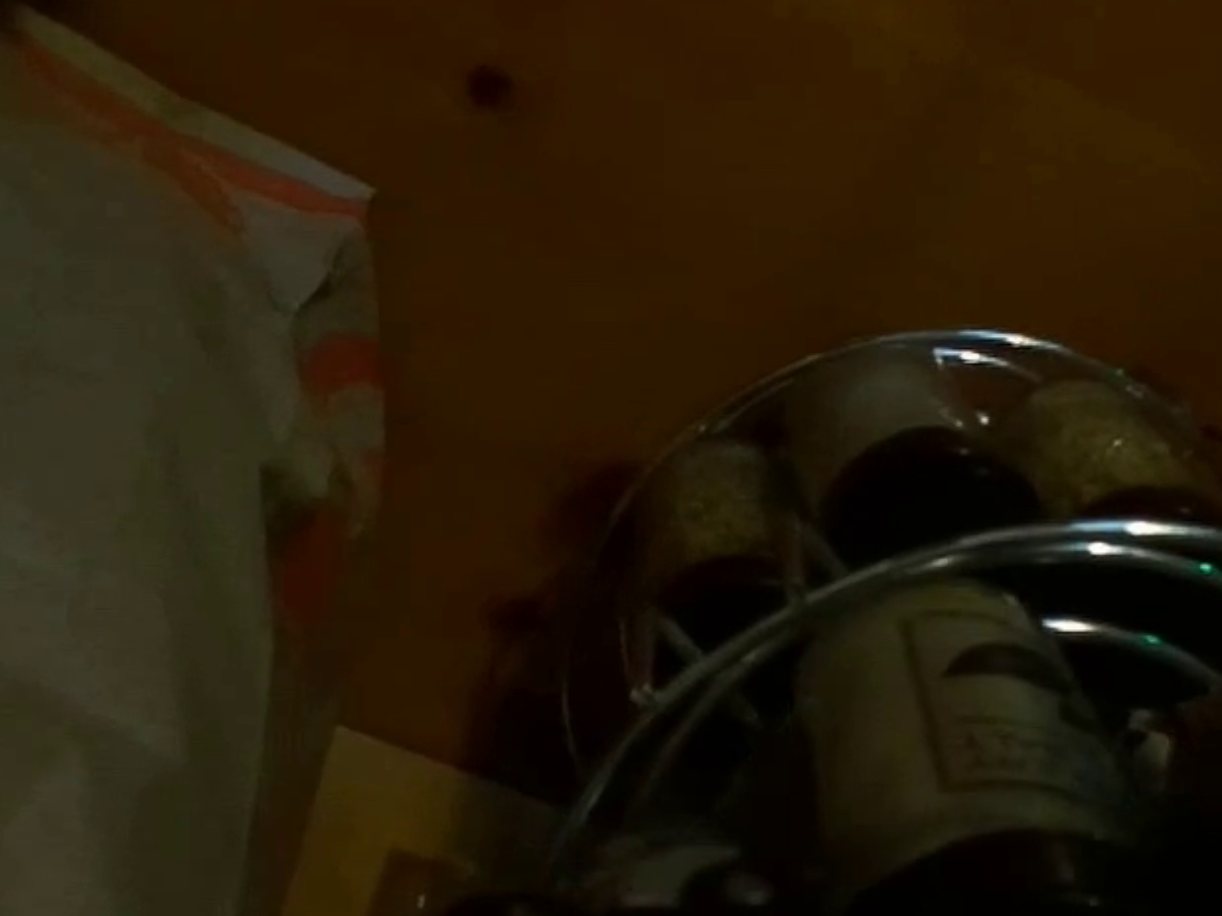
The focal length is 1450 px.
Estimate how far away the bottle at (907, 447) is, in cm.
32.1
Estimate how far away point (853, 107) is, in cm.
34.4
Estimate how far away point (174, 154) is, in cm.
30.1
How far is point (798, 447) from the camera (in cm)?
34.6
